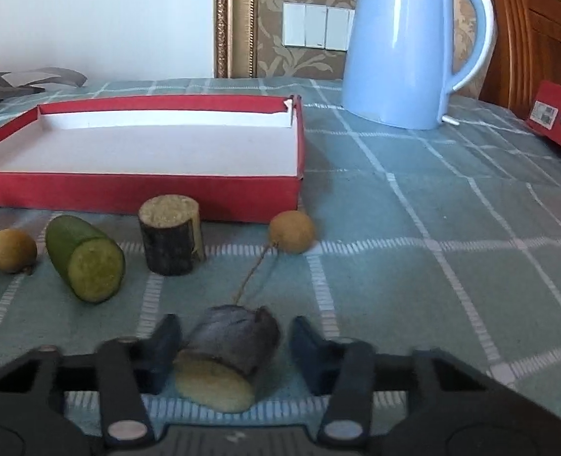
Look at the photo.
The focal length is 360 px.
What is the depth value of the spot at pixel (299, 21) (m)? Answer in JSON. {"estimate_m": 0.645}
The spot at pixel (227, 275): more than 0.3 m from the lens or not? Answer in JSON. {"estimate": false}
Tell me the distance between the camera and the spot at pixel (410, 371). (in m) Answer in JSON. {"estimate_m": 0.083}
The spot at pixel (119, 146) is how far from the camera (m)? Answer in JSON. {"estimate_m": 0.335}
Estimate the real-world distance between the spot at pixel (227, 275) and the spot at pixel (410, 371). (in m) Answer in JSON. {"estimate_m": 0.136}
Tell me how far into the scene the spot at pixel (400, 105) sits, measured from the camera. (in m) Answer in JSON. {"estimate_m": 0.445}
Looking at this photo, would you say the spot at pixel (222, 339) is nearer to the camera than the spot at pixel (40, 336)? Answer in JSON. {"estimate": true}
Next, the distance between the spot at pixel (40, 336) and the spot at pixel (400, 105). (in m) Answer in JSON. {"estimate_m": 0.457}
